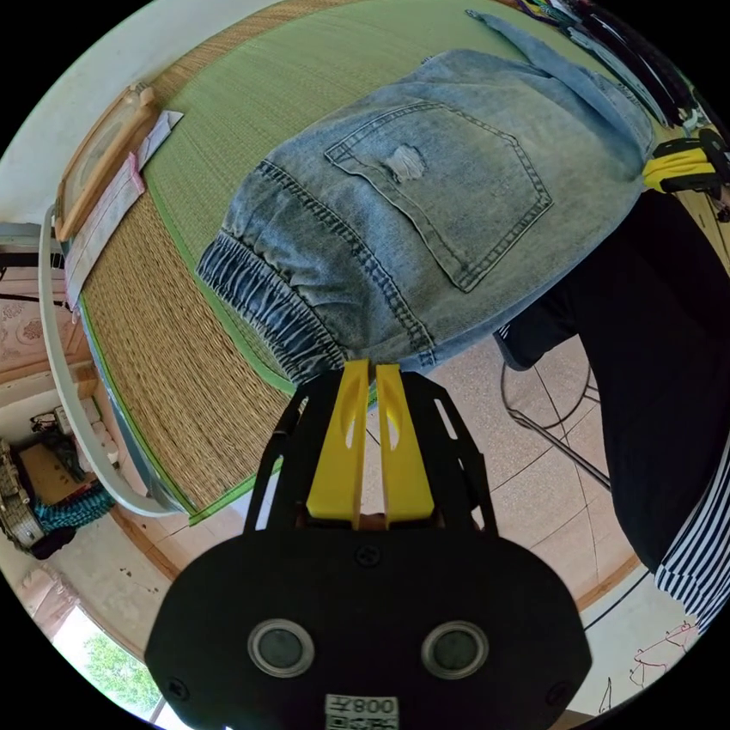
- What's the distance to the light blue jeans seen at <434, 203> from the camera position in centimetres?
- 17.3 cm
- How far does the tiled floor seen at <521, 477> lie from the point of view of this shot in centimetres?
- 81.8 cm
- Say the depth of the point at <461, 335>. Measure in centimetres.
- 18.3 cm
- How far is the point at <218, 355> from where the picture was taken in centimetres?
- 24.6 cm
- From the camera's viewpoint, is the point at <496, 264> closer in than the point at <498, 482>?
- yes
- Can you tell how far the point at <571, 288> is from the camera in centimetres?
- 25.5 cm
